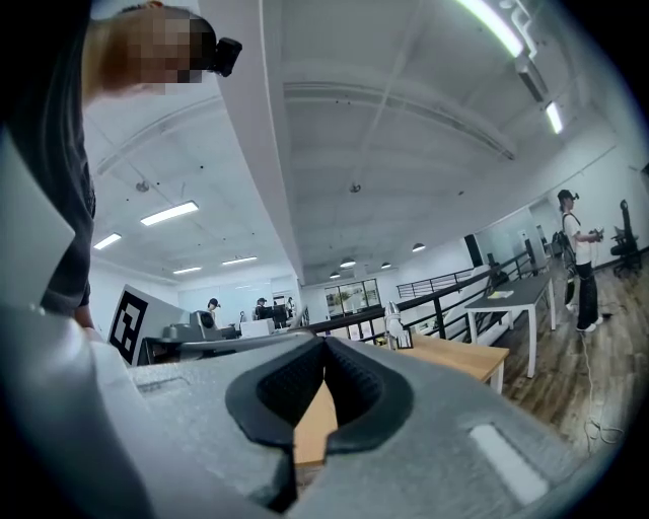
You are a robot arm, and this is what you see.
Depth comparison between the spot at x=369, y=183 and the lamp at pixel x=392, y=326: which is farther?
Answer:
spot at x=369, y=183
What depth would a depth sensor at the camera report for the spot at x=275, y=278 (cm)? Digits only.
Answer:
554
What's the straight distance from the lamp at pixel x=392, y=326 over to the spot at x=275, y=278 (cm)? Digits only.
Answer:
551
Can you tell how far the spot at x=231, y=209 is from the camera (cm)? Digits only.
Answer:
325
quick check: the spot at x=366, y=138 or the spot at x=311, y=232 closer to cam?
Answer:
spot at x=366, y=138
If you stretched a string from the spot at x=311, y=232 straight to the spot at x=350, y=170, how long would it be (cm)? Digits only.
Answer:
271
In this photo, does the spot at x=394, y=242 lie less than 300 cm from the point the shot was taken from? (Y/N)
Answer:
N.
